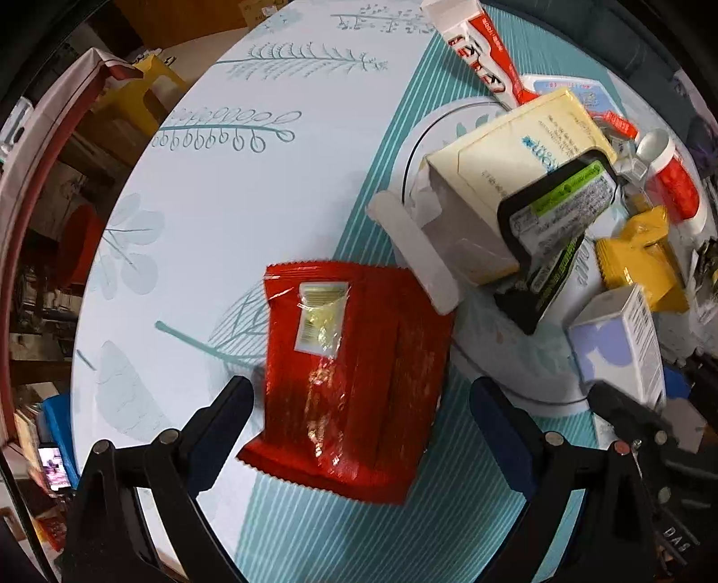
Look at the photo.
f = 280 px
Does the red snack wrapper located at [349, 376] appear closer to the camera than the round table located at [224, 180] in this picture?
yes

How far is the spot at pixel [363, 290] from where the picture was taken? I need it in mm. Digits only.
108

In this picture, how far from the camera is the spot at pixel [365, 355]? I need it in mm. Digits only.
103

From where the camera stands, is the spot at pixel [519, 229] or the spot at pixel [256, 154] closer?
spot at pixel [519, 229]

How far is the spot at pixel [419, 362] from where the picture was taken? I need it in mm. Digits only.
105

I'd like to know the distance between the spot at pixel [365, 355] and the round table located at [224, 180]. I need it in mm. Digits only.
122

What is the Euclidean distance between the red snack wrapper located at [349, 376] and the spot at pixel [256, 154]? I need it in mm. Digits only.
128

